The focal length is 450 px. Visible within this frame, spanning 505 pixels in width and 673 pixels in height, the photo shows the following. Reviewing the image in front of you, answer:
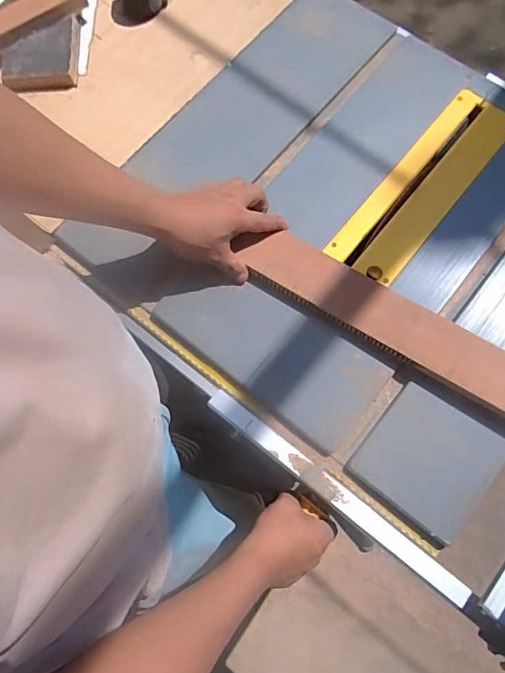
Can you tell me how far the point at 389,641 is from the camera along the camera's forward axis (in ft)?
3.631

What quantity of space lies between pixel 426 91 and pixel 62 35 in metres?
0.536

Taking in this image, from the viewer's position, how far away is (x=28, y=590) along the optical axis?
0.799 ft

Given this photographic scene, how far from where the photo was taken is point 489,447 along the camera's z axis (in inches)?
19.16

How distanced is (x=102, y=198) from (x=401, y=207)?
374 mm

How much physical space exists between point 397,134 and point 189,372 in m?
0.429

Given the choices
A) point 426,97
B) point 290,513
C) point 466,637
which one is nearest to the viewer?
point 290,513

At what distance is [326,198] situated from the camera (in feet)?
1.995

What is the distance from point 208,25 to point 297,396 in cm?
58.8

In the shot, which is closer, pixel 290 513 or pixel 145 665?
pixel 145 665

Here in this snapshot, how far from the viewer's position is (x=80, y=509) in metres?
0.265

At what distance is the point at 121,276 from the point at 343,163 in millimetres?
334

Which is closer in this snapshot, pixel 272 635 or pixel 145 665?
pixel 145 665

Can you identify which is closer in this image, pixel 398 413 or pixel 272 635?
pixel 398 413

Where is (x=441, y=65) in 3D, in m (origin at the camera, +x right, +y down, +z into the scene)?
(0.276, -0.391, 0.667)

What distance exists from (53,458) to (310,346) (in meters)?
0.350

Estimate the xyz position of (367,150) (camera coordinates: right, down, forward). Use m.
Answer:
(0.159, -0.254, 0.630)

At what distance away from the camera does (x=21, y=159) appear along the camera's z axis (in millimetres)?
396

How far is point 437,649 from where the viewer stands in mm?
1097

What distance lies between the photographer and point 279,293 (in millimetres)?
565

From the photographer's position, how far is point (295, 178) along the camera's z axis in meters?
0.626

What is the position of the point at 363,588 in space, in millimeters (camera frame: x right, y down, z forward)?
(305, 691, 1182)

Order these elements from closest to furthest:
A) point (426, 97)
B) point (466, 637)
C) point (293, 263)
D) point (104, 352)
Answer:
point (104, 352) → point (293, 263) → point (426, 97) → point (466, 637)
